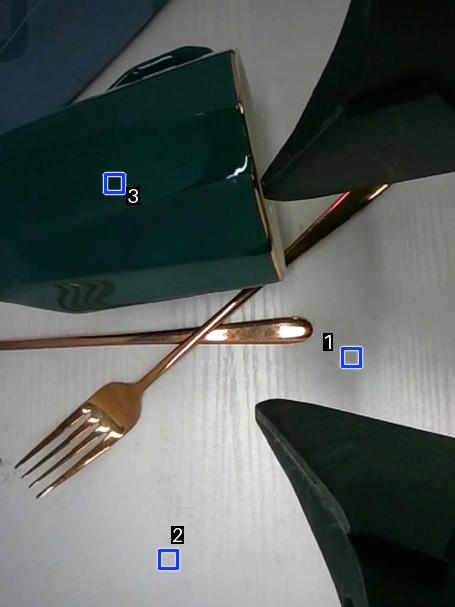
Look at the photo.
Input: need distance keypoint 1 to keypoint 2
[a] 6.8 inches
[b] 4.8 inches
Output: [b]
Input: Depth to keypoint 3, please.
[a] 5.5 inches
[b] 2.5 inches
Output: [a]
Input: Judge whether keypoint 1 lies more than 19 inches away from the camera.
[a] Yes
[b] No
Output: [b]
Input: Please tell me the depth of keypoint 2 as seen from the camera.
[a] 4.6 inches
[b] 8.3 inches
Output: [b]
